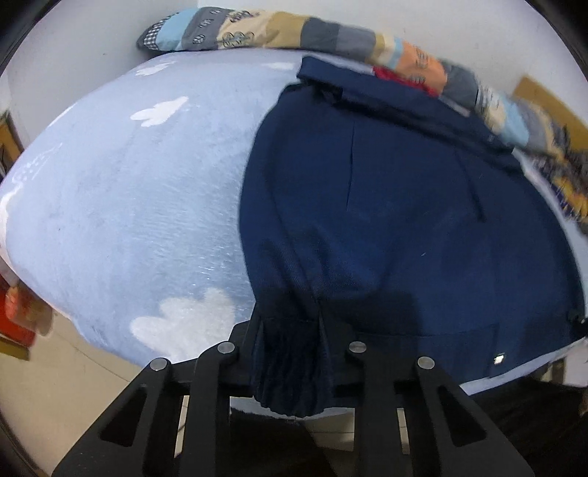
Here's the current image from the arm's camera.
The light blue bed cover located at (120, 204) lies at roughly 16cm from the camera.
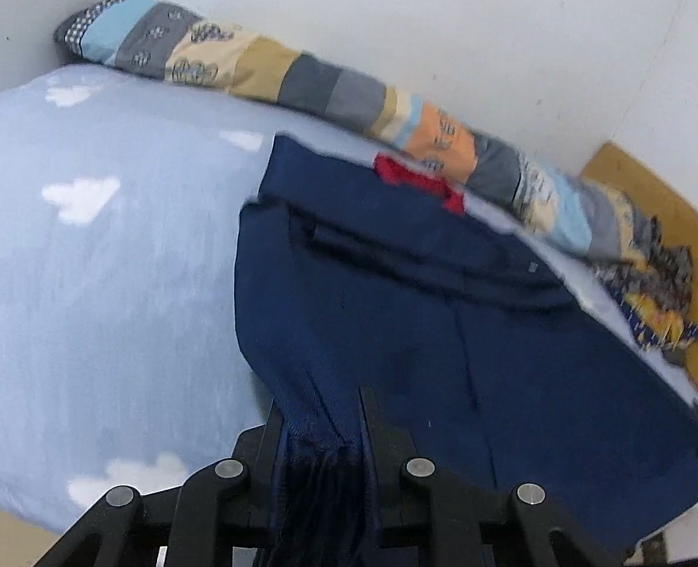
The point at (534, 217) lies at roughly 85cm from the camera.
